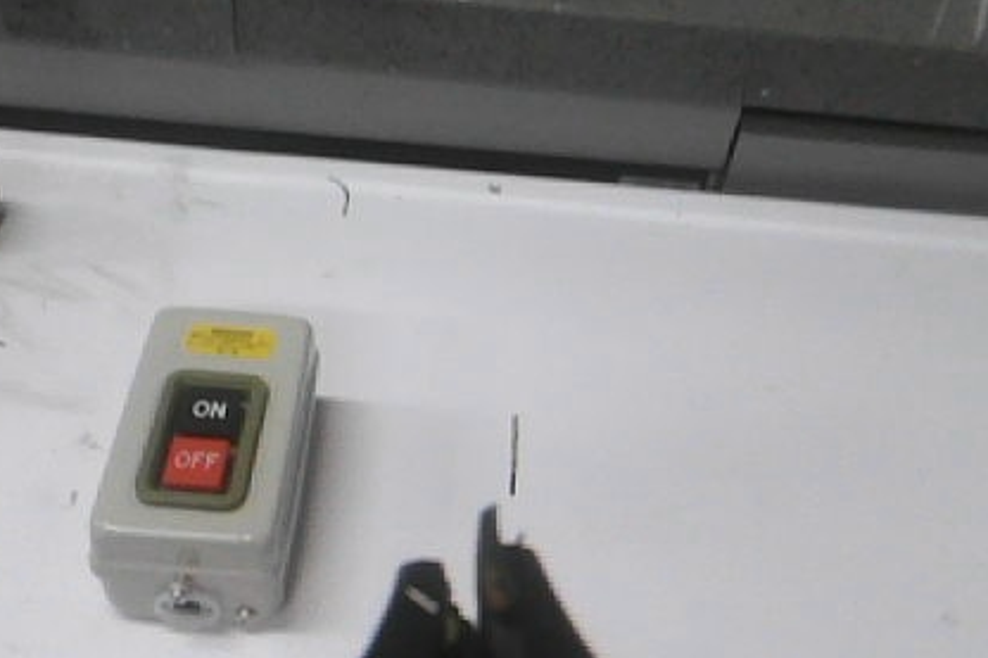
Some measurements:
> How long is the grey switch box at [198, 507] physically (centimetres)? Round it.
That's around 10 cm.
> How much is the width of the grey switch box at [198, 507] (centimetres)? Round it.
It measures about 6 cm.
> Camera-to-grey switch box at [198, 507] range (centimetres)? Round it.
The depth is 35 cm.
